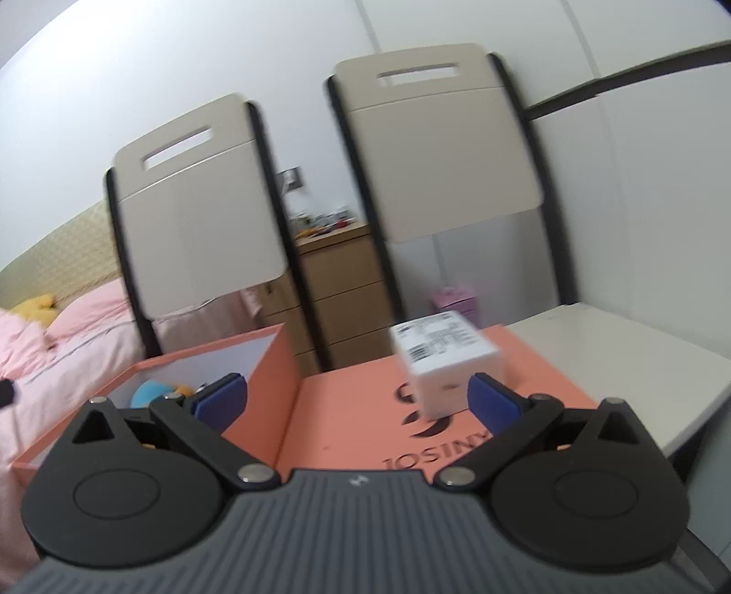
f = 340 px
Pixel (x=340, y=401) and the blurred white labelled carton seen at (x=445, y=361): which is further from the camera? From the camera's viewpoint, the farther of pixel (x=340, y=401) and the blurred white labelled carton seen at (x=445, y=361) is pixel (x=340, y=401).
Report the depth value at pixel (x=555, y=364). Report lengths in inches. Along the camera's viewing axis, pixel (x=555, y=364) is 14.7 inches out.
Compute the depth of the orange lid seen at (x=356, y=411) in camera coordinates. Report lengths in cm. Looking through the camera, the orange lid seen at (x=356, y=411) is about 36.1 centimetres away.
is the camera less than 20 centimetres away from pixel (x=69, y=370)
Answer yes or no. No
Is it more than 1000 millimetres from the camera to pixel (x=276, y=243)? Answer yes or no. No
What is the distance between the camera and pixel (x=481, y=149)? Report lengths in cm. Relative to the camera, pixel (x=481, y=149) sits at a depth of 50.3 centimetres.
